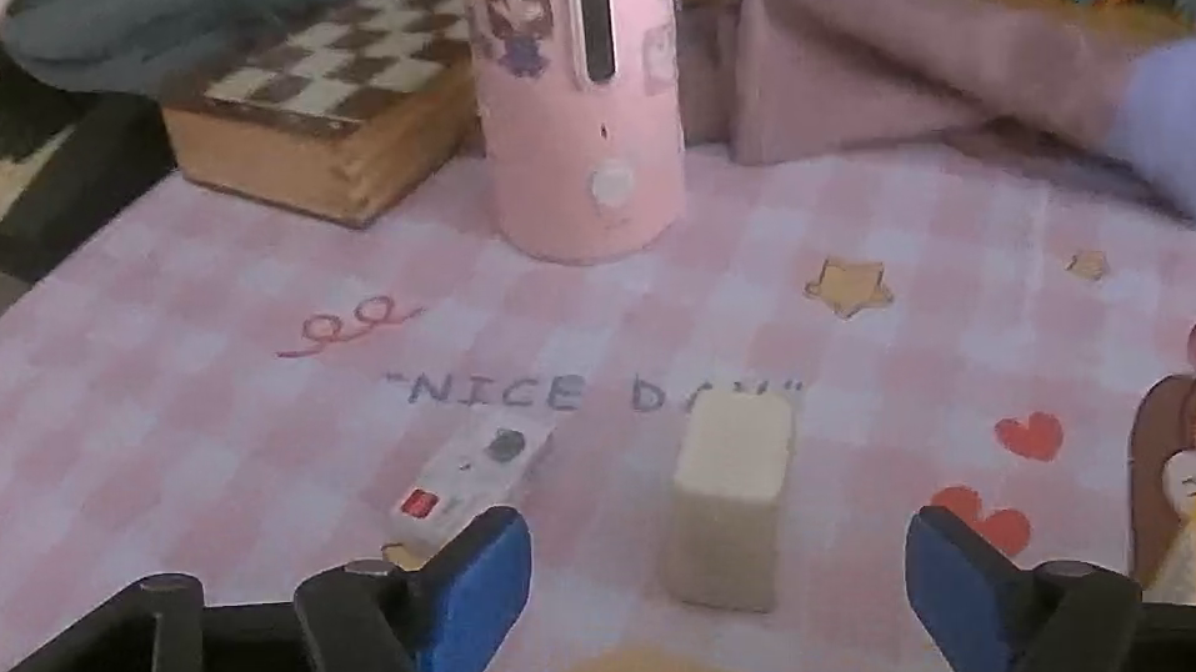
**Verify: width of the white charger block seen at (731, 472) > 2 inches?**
no

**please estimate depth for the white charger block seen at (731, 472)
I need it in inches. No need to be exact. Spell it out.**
ten inches

